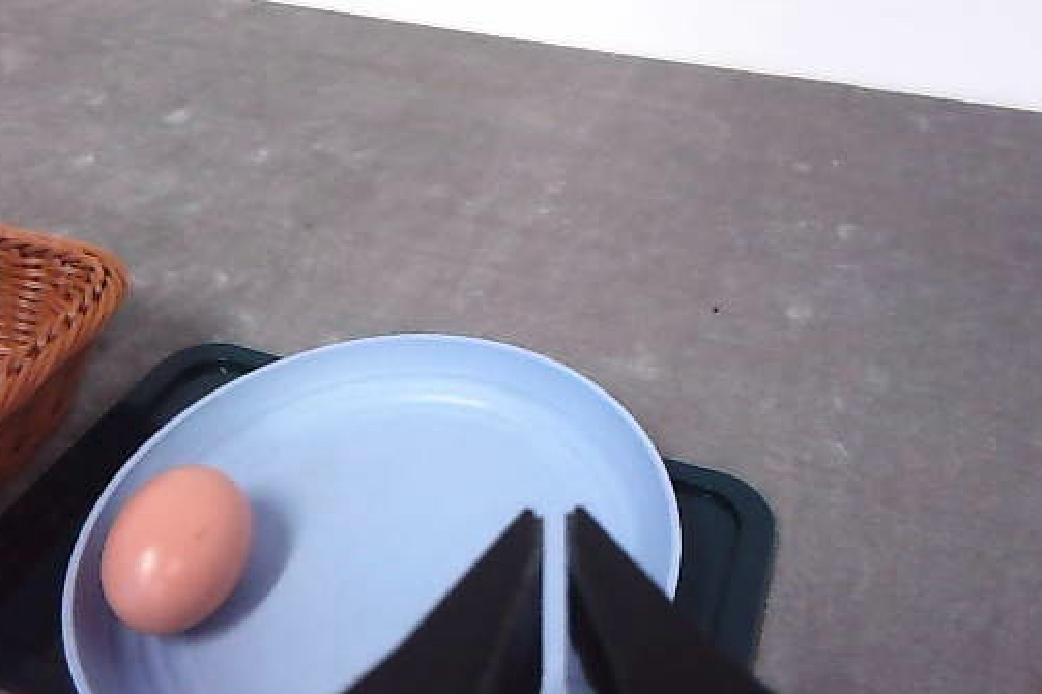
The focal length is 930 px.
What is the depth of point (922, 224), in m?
0.528
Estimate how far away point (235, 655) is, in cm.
30.1
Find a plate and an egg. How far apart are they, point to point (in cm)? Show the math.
Plate: at (409, 481), depth ≈ 35.9 cm
Egg: at (177, 547), depth ≈ 28.9 cm
Difference across the image ≈ 6.1 cm
Depth difference = 35.9 - 28.9 = 7.0 cm
Distance = sqrt(difference across the image^2 + depth difference^2) = sqrt(6.1^2 + 7.0^2) = 9.3 cm
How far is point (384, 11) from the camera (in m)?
0.748
